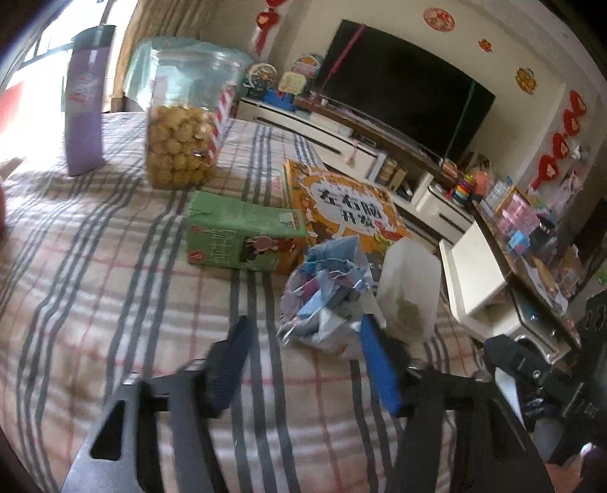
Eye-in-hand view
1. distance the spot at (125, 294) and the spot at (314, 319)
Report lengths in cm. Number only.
12.6
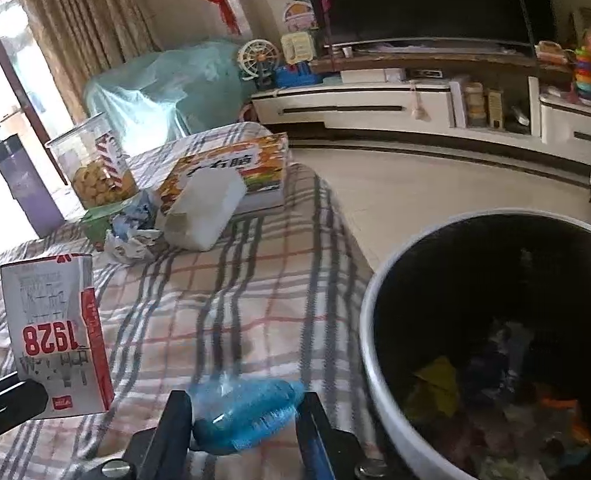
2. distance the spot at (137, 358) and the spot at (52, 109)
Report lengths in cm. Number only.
271.1
